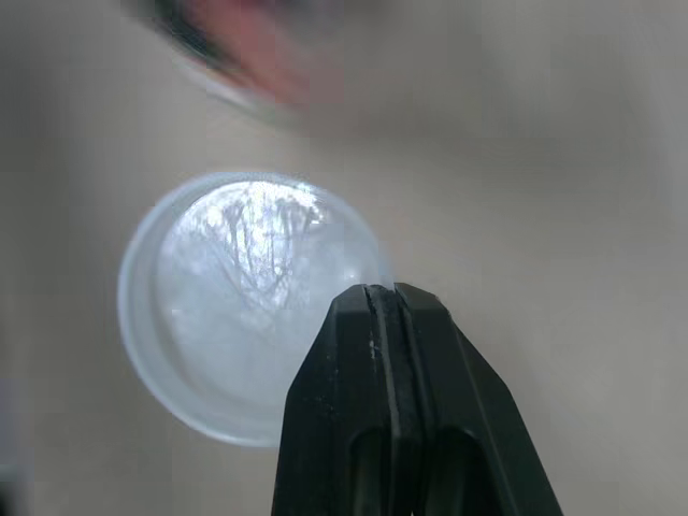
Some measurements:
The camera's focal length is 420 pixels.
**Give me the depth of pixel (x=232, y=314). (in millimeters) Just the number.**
112

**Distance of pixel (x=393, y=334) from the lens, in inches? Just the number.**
2.8

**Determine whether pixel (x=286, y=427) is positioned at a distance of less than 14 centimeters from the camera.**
yes

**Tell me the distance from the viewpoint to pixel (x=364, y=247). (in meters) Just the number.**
0.111

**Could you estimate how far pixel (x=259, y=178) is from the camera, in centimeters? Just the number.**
10.9

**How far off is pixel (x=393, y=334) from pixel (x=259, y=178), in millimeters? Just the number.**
59

